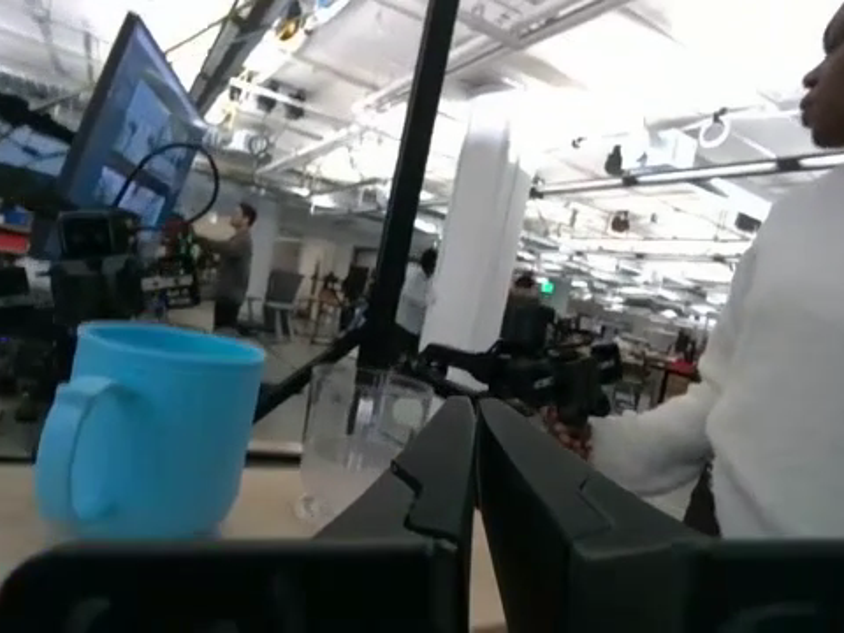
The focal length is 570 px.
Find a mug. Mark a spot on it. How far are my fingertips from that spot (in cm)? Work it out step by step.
Where the fingertips would meet: at (476, 421), depth: about 11.0 cm
Mug: at (145, 431), depth: about 24.9 cm
Forward = object depth - fingertip depth = 24.9 - 11.0 = 13.9 cm
Right of the fingertips: about -13.3 cm
Down from the fingertips: about 2.9 cm
Straight-line distance = sqrt(forward^2 + right^2 + down^2) = sqrt(13.9^2 + (-13.3)^2 + 2.9^2) = 19.5 cm
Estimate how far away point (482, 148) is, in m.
3.86
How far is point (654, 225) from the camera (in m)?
4.97
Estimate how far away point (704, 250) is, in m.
4.94
